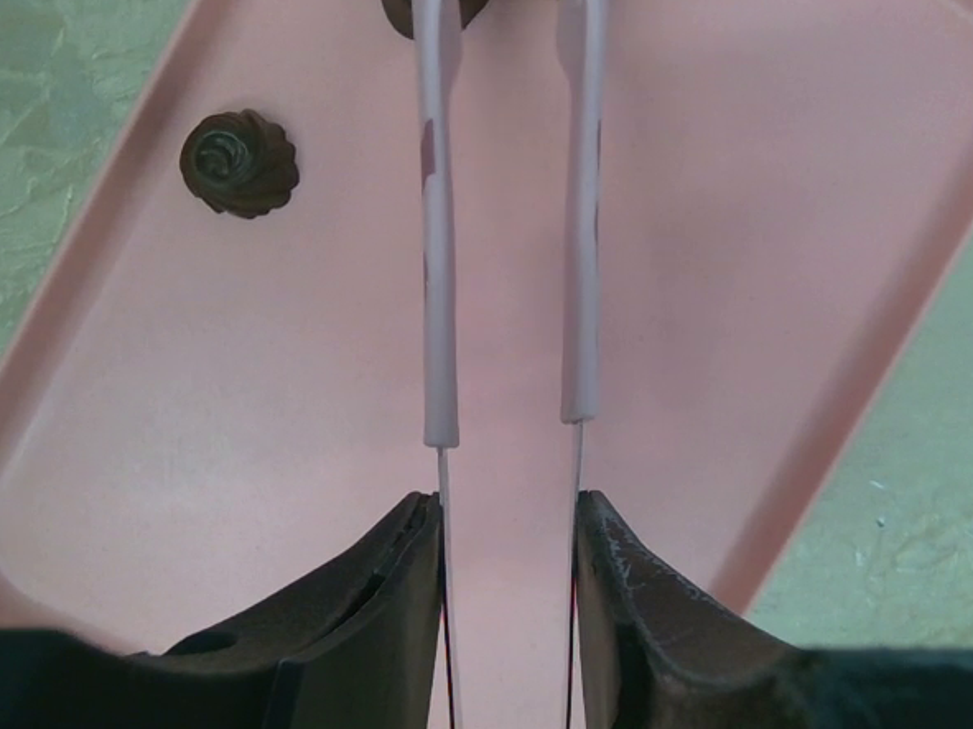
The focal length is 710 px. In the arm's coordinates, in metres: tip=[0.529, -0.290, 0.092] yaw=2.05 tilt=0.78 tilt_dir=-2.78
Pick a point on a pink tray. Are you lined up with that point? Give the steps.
Pink tray: pixel (190, 450)
Spot straight below the gripper: (495, 456)
Gap right in the image ~ -0.088 m
Gap up in the image ~ 0.003 m
Image right, in the arm's axes = (cos(yaw), sin(yaw)) = (cos(2.05), sin(2.05)) = (-0.461, 0.887)
Image up, in the arm's axes = (-sin(yaw), cos(yaw)) = (-0.887, -0.461)
Move = gap right * image right + gap up * image up = -0.088 * (-0.461, 0.887) + 0.003 * (-0.887, -0.461) = (0.038, -0.079) m
New position = tip + move = (0.529, -0.290) + (0.038, -0.079) = (0.567, -0.369) m
Distance to move = sqrt(0.038**2 + (-0.079)**2) = 0.088 m
Lined up (within 0.02 m)? 0.088 >= 0.02, so no
